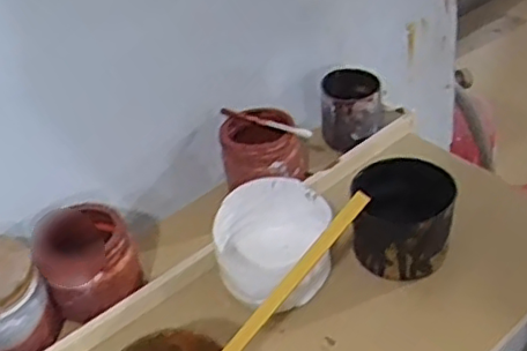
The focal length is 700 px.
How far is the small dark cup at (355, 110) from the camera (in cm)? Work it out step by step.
Opposite edges: (346, 67), (346, 151)
Real span ≈ 6.6 cm
Span in the image = 151 − 67 = 84 px
Depth = focal length × real span ÷ span in the image = 700 × 6.6 ÷ 84 = 55.0 cm
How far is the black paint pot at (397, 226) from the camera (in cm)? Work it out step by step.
Opposite edges: (404, 157), (404, 281)
Real span ≈ 8.1 cm
Span in the image = 281 − 157 = 124 px
Depth = focal length × real span ÷ span in the image = 700 × 8.1 ÷ 124 = 45.7 cm
